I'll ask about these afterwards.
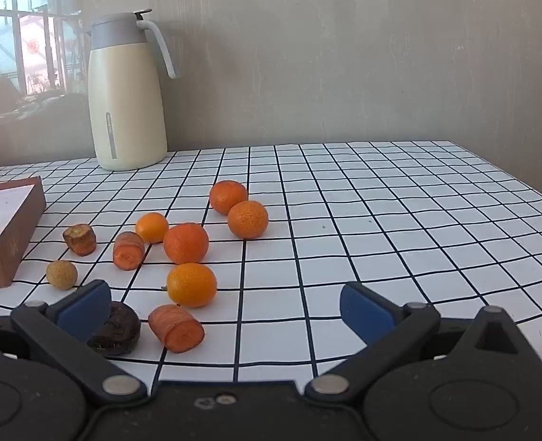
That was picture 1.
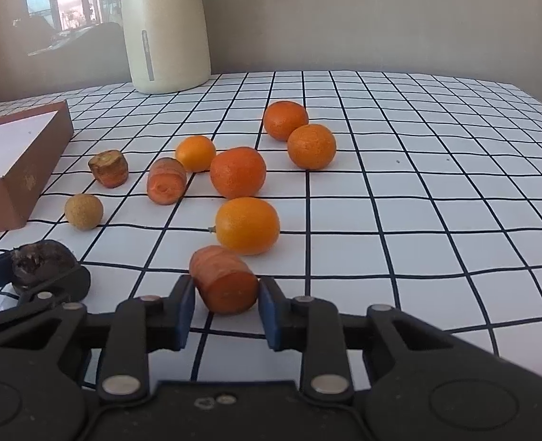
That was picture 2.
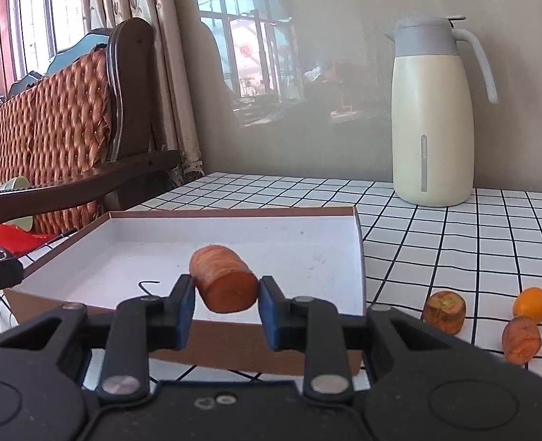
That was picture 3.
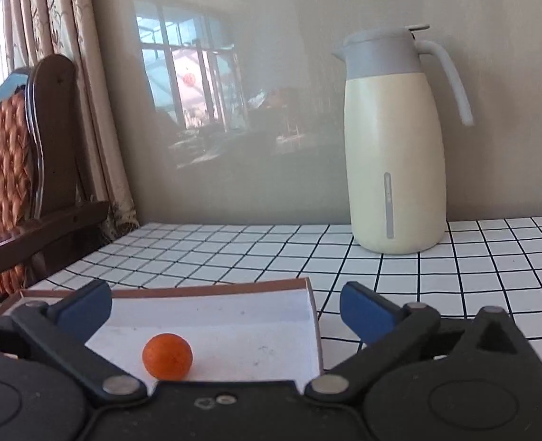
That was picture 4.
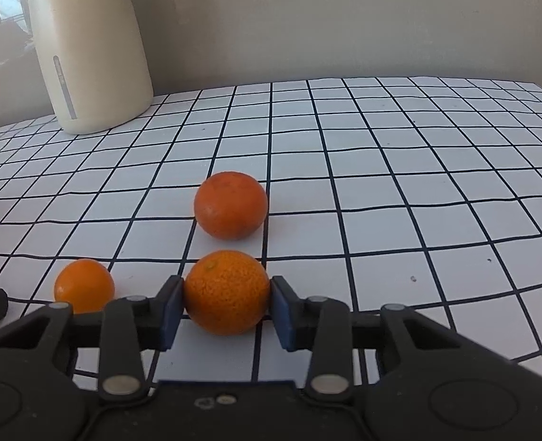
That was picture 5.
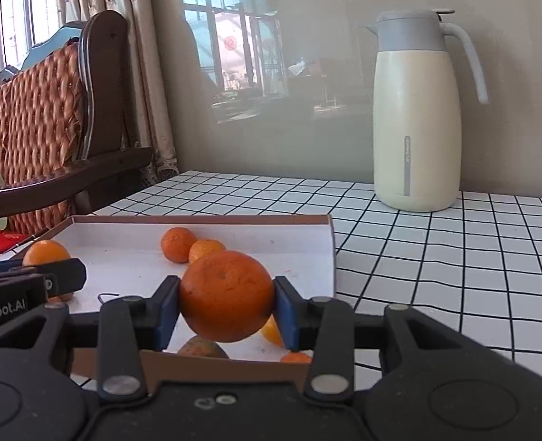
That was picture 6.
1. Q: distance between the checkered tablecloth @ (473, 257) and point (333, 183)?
311mm
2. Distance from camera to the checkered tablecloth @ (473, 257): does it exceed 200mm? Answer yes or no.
yes
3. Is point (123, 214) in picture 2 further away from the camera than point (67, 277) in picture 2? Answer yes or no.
yes
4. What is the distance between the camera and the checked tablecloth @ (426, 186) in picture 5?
238mm
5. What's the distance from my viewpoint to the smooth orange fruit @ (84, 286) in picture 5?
156mm
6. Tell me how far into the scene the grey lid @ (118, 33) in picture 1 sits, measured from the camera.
478mm
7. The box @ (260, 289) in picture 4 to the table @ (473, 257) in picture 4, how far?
259mm
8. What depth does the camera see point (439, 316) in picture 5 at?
156mm
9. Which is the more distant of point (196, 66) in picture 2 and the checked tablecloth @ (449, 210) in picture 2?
point (196, 66) in picture 2
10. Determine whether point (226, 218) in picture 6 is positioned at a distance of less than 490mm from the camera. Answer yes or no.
yes
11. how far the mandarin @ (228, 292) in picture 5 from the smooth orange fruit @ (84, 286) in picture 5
82mm
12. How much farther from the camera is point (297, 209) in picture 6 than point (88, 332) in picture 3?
432mm
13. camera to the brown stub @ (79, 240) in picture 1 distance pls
312mm
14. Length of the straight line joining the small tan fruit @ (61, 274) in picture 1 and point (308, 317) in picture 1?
201mm
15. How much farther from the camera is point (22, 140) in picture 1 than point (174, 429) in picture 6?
617mm
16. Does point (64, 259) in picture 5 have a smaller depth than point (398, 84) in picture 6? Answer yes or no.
yes
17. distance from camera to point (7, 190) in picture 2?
211mm
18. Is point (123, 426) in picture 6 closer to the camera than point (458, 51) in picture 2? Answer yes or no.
yes
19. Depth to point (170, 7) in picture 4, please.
570mm
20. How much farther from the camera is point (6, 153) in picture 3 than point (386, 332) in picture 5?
1023mm
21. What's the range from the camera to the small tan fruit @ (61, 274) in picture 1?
256mm
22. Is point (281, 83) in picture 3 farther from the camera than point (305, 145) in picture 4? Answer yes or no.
yes
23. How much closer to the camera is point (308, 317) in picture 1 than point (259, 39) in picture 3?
434mm
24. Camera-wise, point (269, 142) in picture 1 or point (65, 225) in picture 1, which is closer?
point (65, 225) in picture 1
